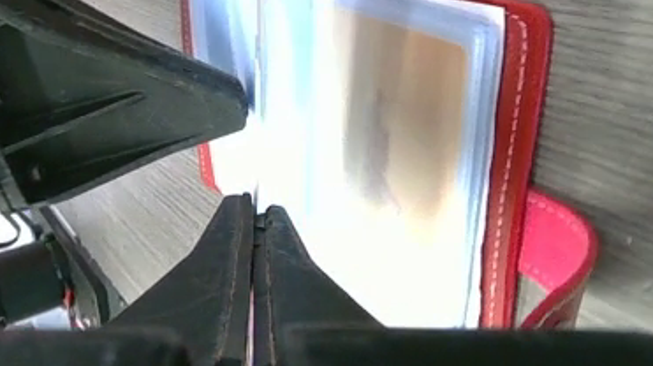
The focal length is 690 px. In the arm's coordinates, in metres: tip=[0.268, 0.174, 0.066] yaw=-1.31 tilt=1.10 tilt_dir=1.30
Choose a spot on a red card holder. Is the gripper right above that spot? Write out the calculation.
Red card holder: at (516, 248)
Where the gripper would land: (431, 160)
Error right in the image ~ 0.027 m
Error up in the image ~ -0.012 m
Image right, in the arm's axes = (cos(yaw), sin(yaw)) = (cos(-1.31), sin(-1.31)) = (0.258, -0.966)
Image up, in the arm's axes = (-sin(yaw), cos(yaw)) = (0.966, 0.258)
Move = error right * image right + error up * image up = 0.027 * (0.258, -0.966) + (-0.012) * (0.966, 0.258) = (-0.005, -0.029) m
Target = tip + move = (0.268, 0.174) + (-0.005, -0.029) = (0.263, 0.145) m
Distance to move = sqrt((-0.005)**2 + (-0.029)**2) = 0.029 m
Lined up (within 0.02 m)? 0.029 >= 0.02, so no
